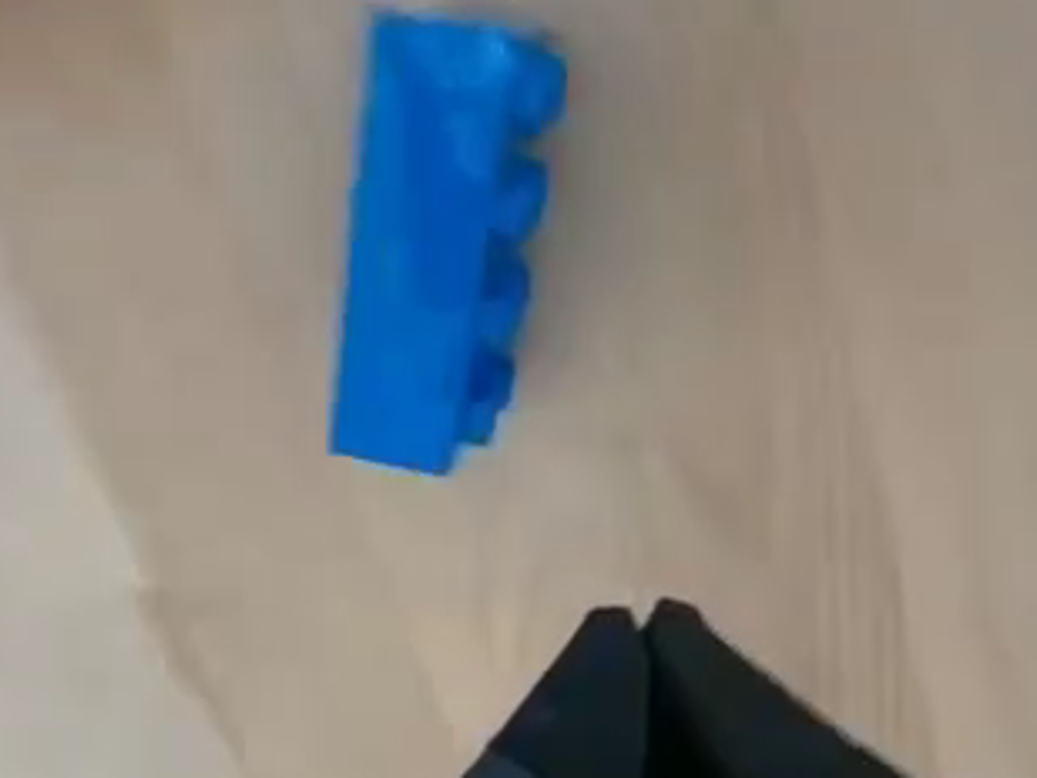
Tell me how wide the blue block near (468, 78) is. Roughly is fine. Answer: 1 inch
Tell me how long the blue block near (468, 78) is, end to end. Roughly is fine. Answer: 3 inches
